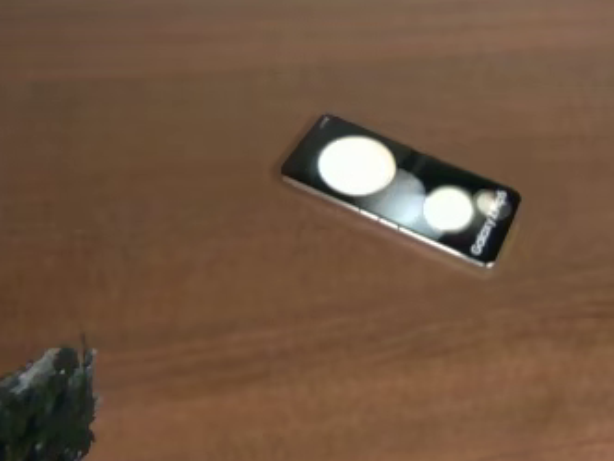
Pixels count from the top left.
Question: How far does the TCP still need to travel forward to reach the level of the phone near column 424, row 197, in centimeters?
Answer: 31.1cm ahead.

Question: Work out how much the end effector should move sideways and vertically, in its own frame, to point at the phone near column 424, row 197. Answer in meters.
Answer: Go 0.030m to the right and 0.130m down.

